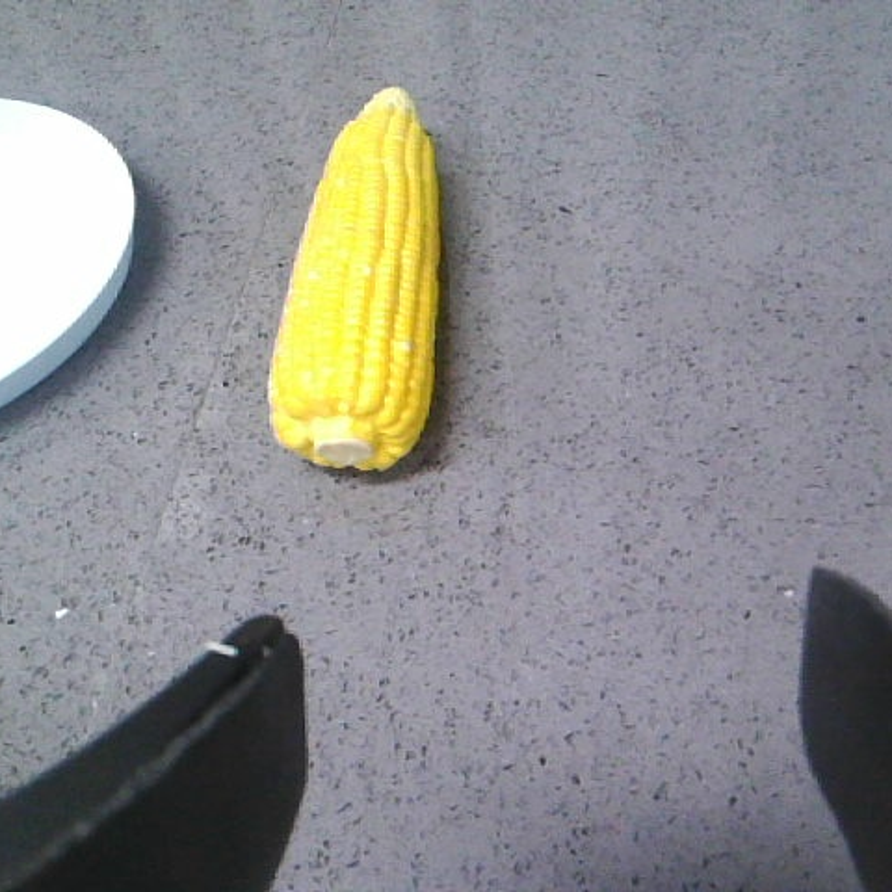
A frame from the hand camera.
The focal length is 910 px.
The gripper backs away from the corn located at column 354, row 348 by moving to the right.
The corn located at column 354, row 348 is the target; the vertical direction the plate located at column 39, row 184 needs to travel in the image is down.
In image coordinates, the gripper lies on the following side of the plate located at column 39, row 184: right.
